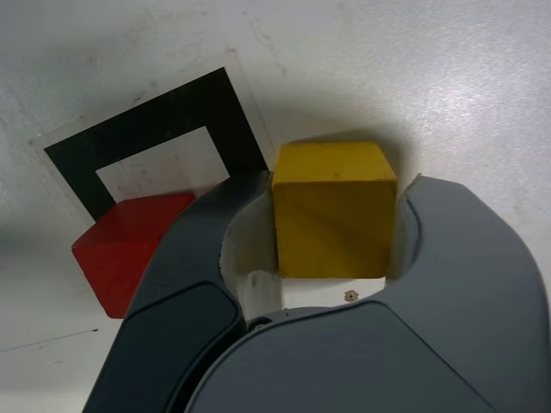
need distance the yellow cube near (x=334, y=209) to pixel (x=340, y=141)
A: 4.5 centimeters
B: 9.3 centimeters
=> A: 4.5 centimeters
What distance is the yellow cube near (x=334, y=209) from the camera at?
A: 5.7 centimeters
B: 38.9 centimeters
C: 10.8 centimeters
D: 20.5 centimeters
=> C: 10.8 centimeters
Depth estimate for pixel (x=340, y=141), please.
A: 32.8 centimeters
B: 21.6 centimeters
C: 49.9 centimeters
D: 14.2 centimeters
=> D: 14.2 centimeters
